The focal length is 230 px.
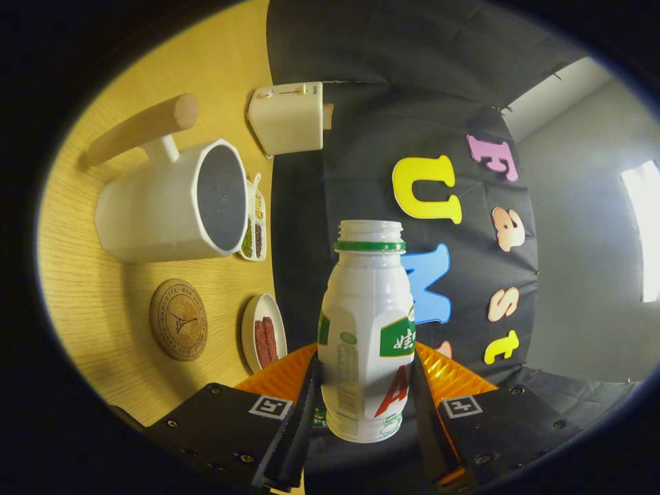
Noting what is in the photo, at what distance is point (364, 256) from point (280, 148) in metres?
0.605

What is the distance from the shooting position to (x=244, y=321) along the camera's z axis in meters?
0.336

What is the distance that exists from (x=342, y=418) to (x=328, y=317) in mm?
82

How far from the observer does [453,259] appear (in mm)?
821

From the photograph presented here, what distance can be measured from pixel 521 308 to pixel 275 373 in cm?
124.9

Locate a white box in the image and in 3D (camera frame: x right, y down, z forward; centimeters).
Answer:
(288,117), at (-10.9, -33.4, 42.8)

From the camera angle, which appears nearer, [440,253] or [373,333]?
[373,333]

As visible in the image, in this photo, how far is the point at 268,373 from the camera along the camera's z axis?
0.319ft

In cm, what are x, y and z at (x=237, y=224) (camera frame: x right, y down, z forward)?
(-7.3, -2.0, 16.6)

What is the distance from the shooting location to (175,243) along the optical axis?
0.348ft

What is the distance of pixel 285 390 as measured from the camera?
8.3cm

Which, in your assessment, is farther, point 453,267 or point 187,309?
point 453,267

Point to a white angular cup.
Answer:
[170, 202]

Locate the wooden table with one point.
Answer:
(101,302)

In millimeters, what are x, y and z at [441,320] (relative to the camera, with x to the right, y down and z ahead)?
(441, 342, 790)

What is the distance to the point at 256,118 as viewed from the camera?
1.359ft

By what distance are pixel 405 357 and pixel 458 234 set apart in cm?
89.6

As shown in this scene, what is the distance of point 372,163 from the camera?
2.819ft

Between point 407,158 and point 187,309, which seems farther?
point 407,158

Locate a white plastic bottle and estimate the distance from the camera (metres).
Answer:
(366, 330), 0.096 metres

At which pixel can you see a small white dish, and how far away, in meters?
(263, 332), 0.373 meters

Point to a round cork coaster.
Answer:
(179, 319)

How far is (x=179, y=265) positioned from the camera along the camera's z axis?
0.217 m
